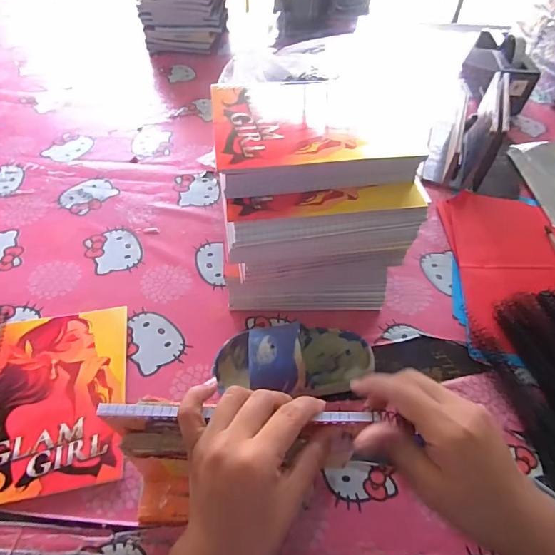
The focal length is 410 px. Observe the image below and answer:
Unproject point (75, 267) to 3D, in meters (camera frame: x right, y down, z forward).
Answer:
(-0.277, -0.016, 0.555)

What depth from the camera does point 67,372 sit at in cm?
45.9

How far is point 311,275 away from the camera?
485 mm

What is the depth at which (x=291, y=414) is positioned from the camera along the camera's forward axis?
271 mm

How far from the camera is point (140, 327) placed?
1.650 ft

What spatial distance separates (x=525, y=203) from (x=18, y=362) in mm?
751

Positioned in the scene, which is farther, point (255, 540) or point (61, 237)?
point (61, 237)

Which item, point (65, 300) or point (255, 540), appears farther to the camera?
point (65, 300)

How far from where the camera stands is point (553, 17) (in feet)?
2.841

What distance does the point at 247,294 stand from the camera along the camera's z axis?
1.628 feet

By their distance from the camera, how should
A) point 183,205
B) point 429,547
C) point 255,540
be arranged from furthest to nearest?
point 183,205 > point 429,547 > point 255,540

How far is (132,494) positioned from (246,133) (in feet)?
1.185

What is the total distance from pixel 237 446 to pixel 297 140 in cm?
27.2

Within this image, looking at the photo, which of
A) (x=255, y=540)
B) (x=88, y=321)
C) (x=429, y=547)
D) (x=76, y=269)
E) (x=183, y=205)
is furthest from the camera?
(x=183, y=205)

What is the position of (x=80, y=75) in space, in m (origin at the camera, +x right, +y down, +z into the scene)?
(-0.451, -0.465, 0.905)

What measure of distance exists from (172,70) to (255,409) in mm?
839

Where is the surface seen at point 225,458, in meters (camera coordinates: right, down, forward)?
(-0.031, 0.107, 0.248)

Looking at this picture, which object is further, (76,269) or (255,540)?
(76,269)

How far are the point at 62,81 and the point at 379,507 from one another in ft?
3.254

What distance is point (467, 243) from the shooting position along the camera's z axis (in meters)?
0.596

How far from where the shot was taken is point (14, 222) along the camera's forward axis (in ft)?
1.955

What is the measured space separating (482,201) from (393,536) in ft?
1.615

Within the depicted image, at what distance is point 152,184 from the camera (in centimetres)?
65.8
